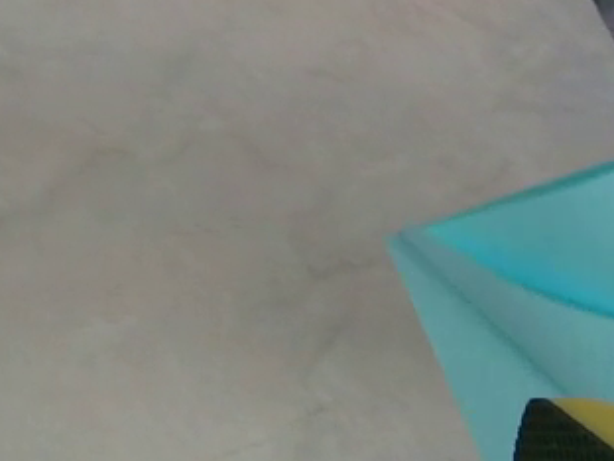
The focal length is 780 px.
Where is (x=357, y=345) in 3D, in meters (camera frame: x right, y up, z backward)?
(0.028, -0.067, -0.478)

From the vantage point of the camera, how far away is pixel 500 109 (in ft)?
2.214

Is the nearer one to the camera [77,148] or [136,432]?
[136,432]

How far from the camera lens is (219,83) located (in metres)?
0.511

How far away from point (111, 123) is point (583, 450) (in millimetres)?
397

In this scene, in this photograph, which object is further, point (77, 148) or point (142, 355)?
point (77, 148)

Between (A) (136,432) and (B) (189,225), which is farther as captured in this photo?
(B) (189,225)

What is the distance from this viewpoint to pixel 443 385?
1.648ft

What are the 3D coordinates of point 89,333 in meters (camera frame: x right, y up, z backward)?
(-0.110, -0.052, -0.385)

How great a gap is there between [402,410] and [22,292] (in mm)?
231

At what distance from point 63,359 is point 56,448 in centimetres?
4.2

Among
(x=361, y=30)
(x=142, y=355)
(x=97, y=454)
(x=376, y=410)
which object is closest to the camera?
(x=97, y=454)

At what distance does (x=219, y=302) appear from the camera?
17.19 inches

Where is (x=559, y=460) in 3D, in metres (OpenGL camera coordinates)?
(0.027, -0.025, -0.092)

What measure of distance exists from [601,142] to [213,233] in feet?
1.413

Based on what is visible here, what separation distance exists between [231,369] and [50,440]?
0.106 metres

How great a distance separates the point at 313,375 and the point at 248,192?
0.116m

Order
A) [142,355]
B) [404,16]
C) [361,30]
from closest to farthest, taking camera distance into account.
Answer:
[142,355]
[361,30]
[404,16]

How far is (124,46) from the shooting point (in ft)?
1.572

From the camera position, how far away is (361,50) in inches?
24.03

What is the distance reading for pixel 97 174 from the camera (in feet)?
1.401

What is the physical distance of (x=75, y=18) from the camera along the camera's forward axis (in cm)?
46.7

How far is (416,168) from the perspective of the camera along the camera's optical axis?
1.906 ft
